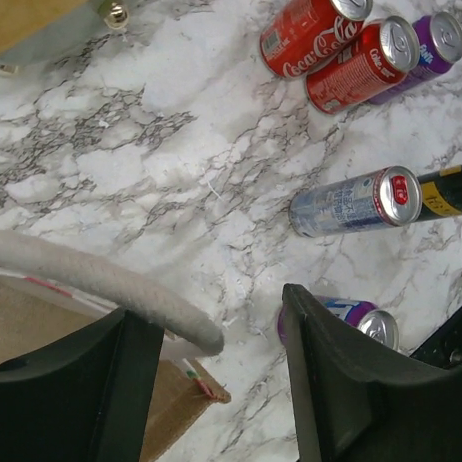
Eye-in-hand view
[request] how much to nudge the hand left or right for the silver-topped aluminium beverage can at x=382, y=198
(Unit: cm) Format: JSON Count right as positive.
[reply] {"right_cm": 12.4}
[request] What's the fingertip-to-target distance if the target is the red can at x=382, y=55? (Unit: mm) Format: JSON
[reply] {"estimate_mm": 320}
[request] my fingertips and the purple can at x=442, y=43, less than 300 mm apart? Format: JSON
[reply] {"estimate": false}
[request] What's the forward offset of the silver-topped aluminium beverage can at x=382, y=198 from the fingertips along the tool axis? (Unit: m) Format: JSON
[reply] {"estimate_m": 0.154}
